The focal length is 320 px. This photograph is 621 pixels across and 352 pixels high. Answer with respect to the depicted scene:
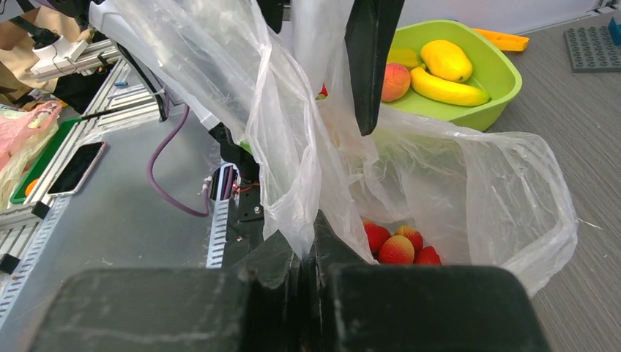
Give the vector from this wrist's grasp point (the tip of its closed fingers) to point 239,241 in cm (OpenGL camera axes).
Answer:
(-10.7, -8.1, -33.1)

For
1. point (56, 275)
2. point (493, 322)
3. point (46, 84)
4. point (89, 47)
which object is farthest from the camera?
point (46, 84)

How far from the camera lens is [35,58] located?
120.2 centimetres

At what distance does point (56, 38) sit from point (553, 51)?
148.1 centimetres

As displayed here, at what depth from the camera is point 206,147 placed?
2.146 feet

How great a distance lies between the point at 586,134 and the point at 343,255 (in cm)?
55.0

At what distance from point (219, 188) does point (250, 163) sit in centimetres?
10.8

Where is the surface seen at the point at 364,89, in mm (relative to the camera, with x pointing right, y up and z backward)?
(29, 48, -174)

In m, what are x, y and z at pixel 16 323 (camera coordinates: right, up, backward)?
(-0.457, -0.225, -0.486)

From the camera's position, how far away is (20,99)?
113.89 inches

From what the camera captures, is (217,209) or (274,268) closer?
(274,268)

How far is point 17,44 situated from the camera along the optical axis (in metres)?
1.210

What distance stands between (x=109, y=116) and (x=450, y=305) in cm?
99.5

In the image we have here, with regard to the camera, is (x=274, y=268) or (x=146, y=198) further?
(x=146, y=198)

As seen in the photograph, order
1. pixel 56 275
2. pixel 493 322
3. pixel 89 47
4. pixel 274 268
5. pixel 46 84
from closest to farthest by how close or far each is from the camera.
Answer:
pixel 493 322 < pixel 274 268 < pixel 56 275 < pixel 89 47 < pixel 46 84

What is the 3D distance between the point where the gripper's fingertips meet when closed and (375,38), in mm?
95

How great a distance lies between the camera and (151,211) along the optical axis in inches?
22.51

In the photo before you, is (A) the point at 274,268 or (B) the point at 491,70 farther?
(B) the point at 491,70

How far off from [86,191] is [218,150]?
0.966 ft

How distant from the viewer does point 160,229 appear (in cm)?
53.8

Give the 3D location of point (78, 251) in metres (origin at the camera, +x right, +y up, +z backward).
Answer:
(-0.411, -0.130, -0.551)

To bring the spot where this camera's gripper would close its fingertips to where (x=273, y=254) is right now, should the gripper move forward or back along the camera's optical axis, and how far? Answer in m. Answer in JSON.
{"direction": "back", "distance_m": 0.062}

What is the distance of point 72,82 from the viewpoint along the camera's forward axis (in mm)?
1238

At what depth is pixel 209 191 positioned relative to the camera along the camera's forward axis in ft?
1.866

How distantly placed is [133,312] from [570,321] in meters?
0.432

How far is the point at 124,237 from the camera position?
1.795 ft

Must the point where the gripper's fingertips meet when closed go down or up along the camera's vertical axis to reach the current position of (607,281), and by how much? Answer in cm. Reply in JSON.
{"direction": "down", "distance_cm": 9.6}
